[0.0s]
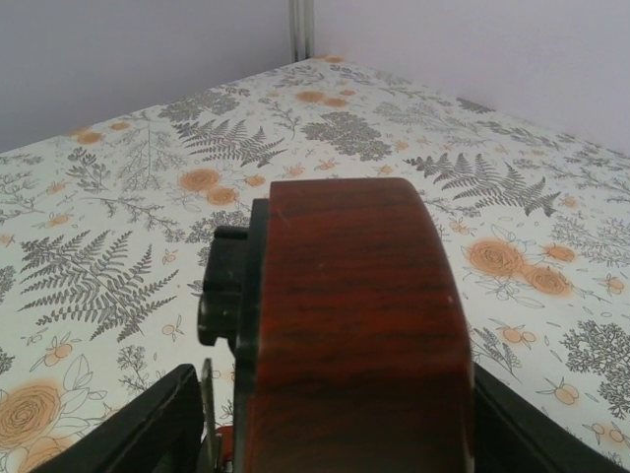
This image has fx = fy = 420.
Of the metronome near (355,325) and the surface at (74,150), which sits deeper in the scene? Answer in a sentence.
The surface at (74,150) is more distant.
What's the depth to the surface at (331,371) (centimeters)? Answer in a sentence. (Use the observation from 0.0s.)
The surface at (331,371) sits about 6.7 centimetres away.
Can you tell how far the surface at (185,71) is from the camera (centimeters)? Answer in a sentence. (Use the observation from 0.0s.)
Its depth is about 64.2 centimetres.
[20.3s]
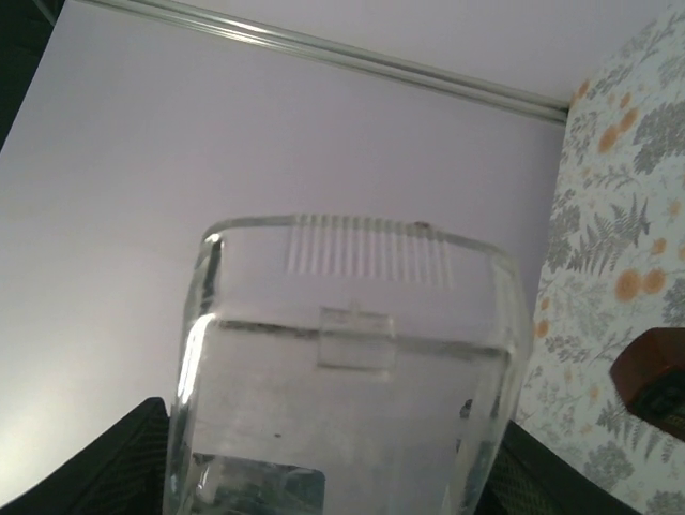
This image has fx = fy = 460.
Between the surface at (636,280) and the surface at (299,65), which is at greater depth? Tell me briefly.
Looks like the surface at (299,65).
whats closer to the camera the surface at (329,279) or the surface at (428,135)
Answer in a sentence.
The surface at (329,279) is the nearer one.
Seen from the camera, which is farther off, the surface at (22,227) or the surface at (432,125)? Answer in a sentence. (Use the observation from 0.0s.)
The surface at (432,125) is more distant.
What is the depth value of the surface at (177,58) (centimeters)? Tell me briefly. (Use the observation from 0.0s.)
62.7 centimetres.
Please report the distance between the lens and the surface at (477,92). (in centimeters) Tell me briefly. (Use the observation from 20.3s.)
Approximately 85.8 centimetres.
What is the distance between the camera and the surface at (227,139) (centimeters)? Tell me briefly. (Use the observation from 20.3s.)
Somewhere near 80.9 centimetres.
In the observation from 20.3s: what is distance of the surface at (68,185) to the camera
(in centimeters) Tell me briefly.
Looks like 76.5 centimetres.
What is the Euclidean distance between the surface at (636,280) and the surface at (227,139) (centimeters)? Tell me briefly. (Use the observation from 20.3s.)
Roughly 64.6 centimetres.
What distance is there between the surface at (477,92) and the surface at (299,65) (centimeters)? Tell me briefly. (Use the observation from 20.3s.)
Best guess: 32.9 centimetres.
